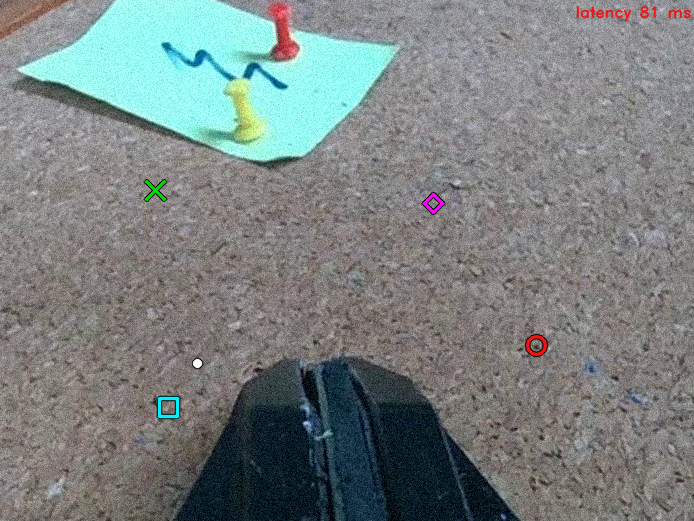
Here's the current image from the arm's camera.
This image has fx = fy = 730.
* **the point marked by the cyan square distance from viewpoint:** 0.108 meters
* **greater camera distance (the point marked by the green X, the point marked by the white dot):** the point marked by the green X
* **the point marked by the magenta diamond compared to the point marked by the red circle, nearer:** the point marked by the red circle
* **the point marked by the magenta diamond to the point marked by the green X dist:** 0.056 meters
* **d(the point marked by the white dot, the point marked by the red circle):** 0.054 meters
